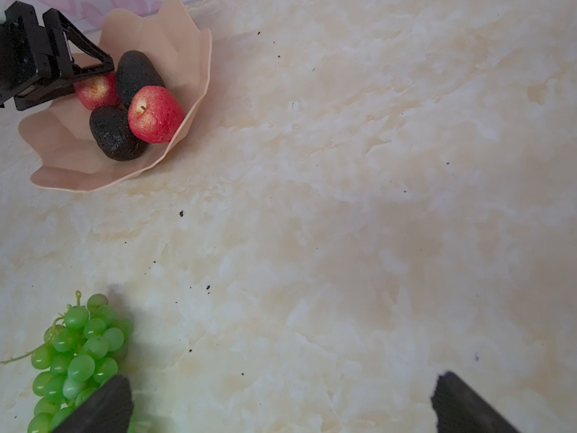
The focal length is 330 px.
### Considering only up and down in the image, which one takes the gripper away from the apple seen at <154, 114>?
down

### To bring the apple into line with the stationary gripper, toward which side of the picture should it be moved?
right

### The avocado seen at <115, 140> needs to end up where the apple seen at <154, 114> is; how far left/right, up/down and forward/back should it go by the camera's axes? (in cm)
right by 4.9 cm; up by 2.2 cm; back by 1.8 cm

